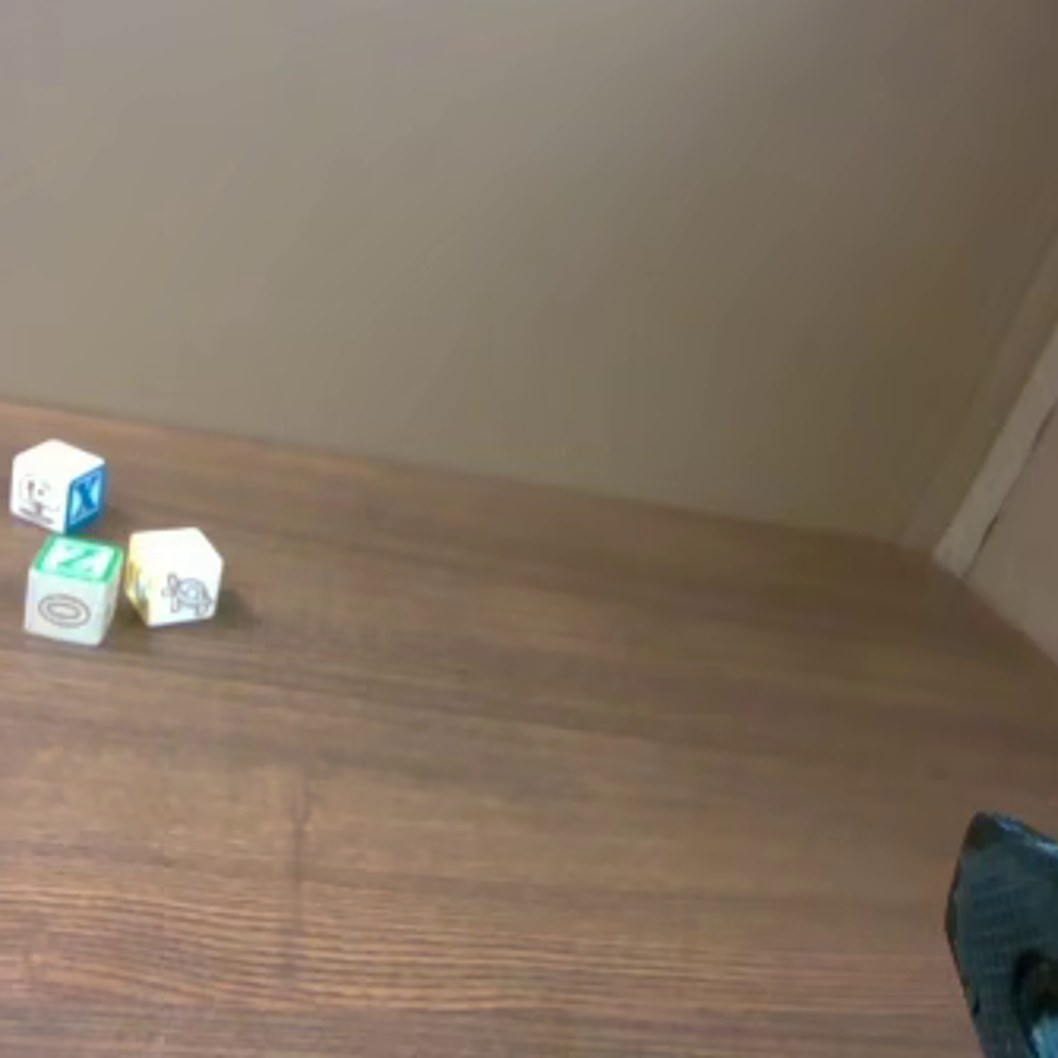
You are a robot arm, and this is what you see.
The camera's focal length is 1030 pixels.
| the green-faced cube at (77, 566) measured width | 3.2 cm |
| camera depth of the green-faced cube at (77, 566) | 40.3 cm |
